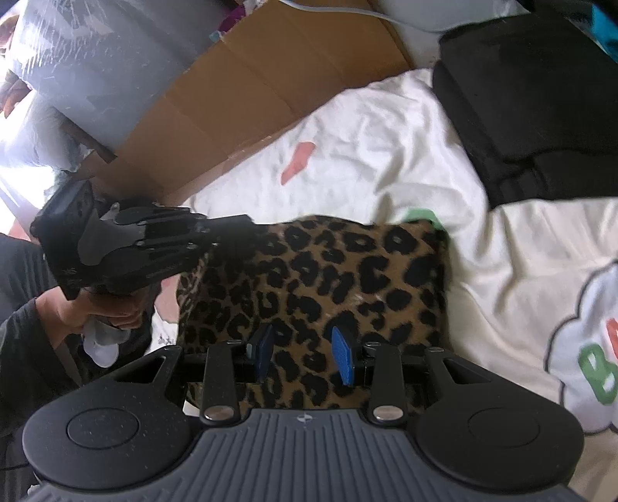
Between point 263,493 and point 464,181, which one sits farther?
point 464,181

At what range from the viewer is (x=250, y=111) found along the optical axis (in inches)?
19.62

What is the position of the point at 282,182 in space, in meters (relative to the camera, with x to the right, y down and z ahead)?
(-0.033, -0.115, 0.400)

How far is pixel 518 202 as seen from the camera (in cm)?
18.4

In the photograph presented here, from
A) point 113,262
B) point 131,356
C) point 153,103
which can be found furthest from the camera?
point 153,103

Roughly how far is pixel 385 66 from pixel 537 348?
16.95 inches

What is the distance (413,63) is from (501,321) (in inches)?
16.09

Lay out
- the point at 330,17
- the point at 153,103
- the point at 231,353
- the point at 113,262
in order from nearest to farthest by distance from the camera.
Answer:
the point at 231,353
the point at 113,262
the point at 330,17
the point at 153,103

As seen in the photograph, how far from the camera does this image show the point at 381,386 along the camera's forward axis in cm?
6.8

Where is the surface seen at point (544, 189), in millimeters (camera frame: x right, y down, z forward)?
(188, -58, 163)

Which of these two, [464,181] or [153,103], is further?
[153,103]

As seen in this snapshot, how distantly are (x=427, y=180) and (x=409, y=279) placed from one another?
11.2 centimetres

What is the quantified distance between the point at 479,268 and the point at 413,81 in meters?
0.28

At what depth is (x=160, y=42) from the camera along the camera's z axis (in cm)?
41.7

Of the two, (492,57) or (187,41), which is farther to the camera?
(187,41)

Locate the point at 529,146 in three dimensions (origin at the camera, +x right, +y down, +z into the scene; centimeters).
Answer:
(17.7, -9.2, 16.3)

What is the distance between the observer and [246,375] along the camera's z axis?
0.295 ft

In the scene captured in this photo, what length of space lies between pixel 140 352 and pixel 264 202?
34.6 centimetres

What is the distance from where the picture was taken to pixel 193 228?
224mm

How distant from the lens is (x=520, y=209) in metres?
0.18

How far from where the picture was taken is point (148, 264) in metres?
0.18

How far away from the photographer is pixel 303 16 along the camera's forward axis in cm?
30.3

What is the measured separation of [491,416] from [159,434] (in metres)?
0.07
